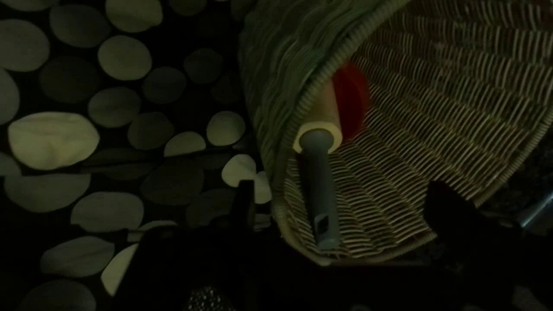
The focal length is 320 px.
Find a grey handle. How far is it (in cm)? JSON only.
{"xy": [317, 139], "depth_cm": 34.8}
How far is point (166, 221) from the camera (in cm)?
46.5
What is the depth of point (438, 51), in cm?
39.9
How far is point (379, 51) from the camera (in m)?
0.476
